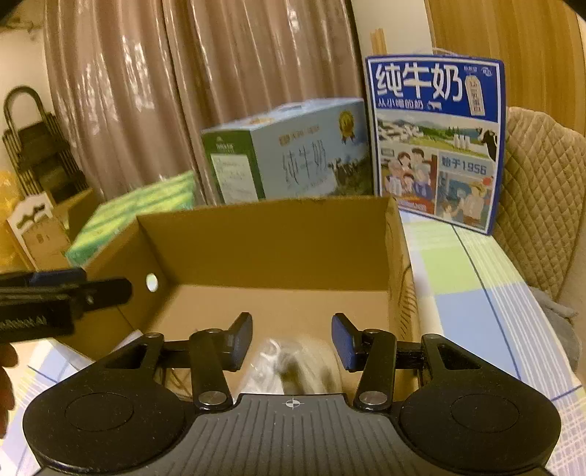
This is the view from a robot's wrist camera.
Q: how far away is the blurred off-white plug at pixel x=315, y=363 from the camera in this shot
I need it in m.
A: approximately 0.257 m
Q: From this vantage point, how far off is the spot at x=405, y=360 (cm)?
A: approximately 8.3 cm
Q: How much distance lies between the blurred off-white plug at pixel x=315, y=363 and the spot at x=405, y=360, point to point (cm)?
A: approximately 18.9 cm
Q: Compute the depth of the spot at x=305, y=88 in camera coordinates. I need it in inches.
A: approximately 41.9 in
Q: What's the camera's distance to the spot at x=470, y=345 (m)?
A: approximately 0.235 m
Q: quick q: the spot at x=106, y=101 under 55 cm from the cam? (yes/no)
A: no
